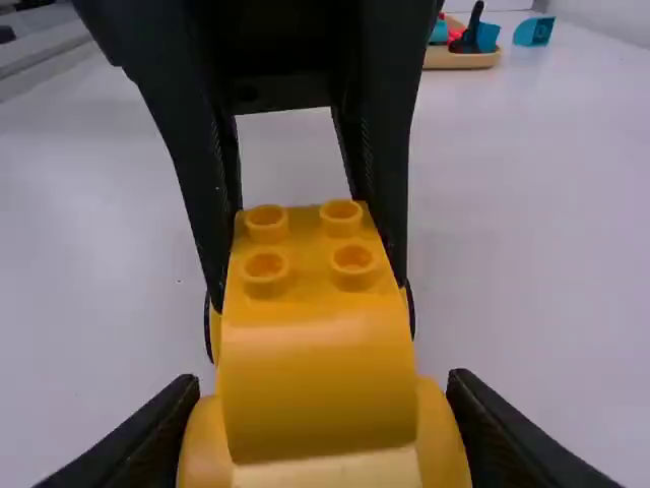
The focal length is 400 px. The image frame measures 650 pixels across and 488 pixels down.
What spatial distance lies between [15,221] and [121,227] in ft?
0.19

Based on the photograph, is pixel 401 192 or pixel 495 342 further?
pixel 495 342

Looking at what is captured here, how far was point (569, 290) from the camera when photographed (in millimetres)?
152

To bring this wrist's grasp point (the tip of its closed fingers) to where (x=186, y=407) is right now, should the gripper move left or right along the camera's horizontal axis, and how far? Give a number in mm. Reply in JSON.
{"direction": "left", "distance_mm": 29}

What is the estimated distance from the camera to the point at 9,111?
0.34 metres

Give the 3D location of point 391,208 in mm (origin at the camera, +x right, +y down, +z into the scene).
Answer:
(15, -9, 89)

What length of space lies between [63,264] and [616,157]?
0.31 m

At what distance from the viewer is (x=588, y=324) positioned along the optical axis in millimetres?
138

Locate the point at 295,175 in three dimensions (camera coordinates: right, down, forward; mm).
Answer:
(-18, -42, 231)

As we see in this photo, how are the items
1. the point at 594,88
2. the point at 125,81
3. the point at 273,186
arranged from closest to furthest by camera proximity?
1. the point at 273,186
2. the point at 594,88
3. the point at 125,81

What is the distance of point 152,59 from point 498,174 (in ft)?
0.65

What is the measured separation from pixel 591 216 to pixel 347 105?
0.15 meters

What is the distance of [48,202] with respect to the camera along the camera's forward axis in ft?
0.70

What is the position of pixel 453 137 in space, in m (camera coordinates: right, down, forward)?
(0.086, -0.075, 0.268)

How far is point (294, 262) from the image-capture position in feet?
0.28

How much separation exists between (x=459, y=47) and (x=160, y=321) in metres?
0.42

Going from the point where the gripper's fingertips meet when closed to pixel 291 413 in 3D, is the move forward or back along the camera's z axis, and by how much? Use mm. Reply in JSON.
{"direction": "back", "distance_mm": 24}

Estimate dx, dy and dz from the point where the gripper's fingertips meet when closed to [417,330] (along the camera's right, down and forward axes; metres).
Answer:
(0.031, -0.006, 0.044)

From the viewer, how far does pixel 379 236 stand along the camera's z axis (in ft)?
0.28

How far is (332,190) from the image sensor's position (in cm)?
21.6

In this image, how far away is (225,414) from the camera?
0.07 meters

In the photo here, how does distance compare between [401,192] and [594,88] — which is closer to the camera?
[401,192]

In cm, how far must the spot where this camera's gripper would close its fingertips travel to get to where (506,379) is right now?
6.2

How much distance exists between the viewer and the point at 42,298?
6.13 inches

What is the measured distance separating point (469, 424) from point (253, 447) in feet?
0.12

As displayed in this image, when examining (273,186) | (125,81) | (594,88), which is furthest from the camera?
(125,81)

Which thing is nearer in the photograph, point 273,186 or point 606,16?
point 273,186
